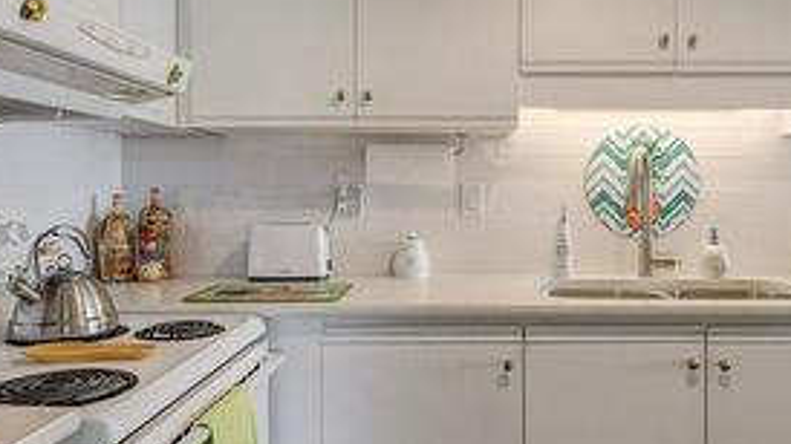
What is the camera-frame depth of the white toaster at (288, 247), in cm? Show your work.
Opposite edges: (245, 251), (331, 251)
Real size across the line of sight ≈ 25.6 cm
Apparent size = 331 − 245 = 86 px
Focal length ≈ 780 px
Depth = focal length × real size / apparent size = 780 × 25.6 / 86 = 232.2 cm
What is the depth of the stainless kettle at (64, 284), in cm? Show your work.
Opposite edges: (64, 224), (64, 341)
Real size across the line of sight ≈ 23.6 cm
Apparent size = 341 − 224 = 117 px
Depth = focal length × real size / apparent size = 780 × 23.6 / 117 = 157.3 cm
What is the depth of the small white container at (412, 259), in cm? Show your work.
Opposite edges: (409, 233), (409, 280)
Real size across the line of sight ≈ 14.7 cm
Apparent size = 280 − 233 = 47 px
Depth = focal length × real size / apparent size = 780 × 14.7 / 47 = 244.0 cm
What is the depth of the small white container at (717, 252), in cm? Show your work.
Opposite edges: (715, 226), (715, 279)
Real size across the line of sight ≈ 16.7 cm
Apparent size = 279 − 226 = 53 px
Depth = focal length × real size / apparent size = 780 × 16.7 / 53 = 245.8 cm
